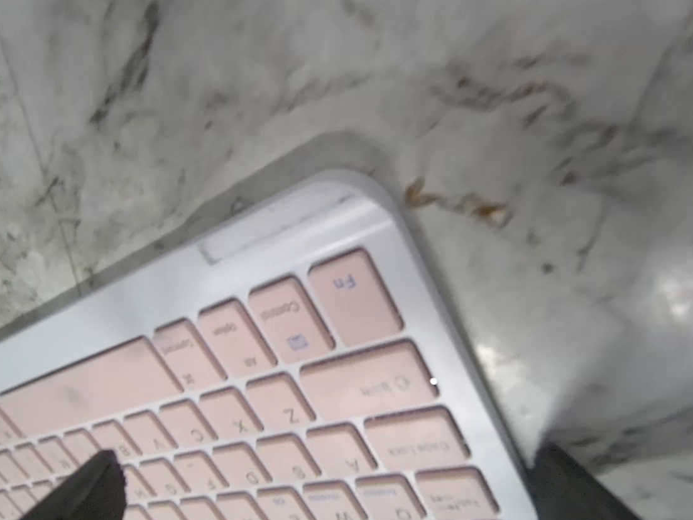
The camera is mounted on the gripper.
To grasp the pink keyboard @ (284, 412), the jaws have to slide left.
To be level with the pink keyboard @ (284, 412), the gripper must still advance 1.5 cm.
